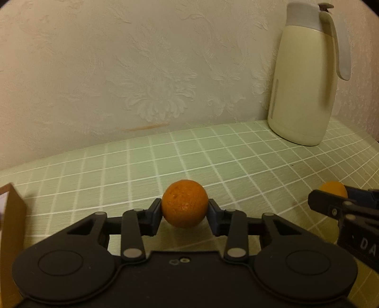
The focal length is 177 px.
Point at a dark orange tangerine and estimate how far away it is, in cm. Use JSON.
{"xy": [185, 206], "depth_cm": 12.9}
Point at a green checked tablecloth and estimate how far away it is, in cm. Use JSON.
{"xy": [141, 160], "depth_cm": 25.1}
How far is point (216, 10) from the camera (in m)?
0.223
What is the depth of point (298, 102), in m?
0.245
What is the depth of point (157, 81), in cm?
28.1
